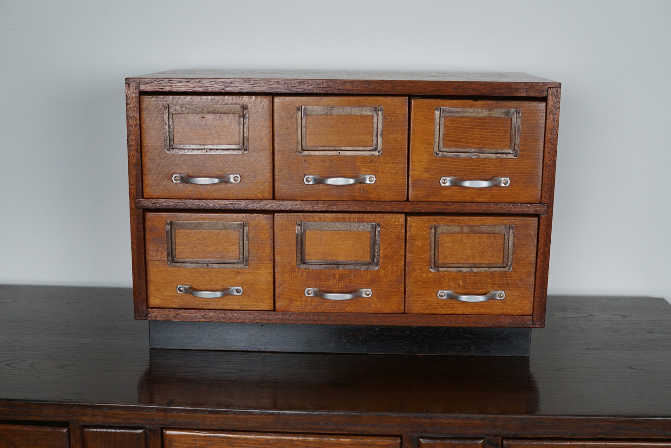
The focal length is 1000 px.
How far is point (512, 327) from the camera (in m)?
1.222
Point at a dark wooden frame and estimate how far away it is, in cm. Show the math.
Position in the image: (344, 87)
Opposite edges: (129, 174), (552, 178)
Size in the image = sqrt((552 - 129)^2 + (178 - 174)^2) = 423 px
Real size ≈ 50.1 cm
Depth = focal length * real size / size in the image = 1000 * 50.1 / 423 = 118.4 cm
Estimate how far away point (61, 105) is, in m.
1.467
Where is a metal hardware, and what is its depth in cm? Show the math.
Position in the image: (339, 112)
Opposite edges: (298, 131), (381, 130)
Size in the image = sqrt((381 - 298)^2 + (131 - 130)^2) = 83 px
Real size ≈ 9.8 cm
Depth = focal length * real size / size in the image = 1000 * 9.8 / 83 = 118.1 cm
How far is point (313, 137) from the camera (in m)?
1.180
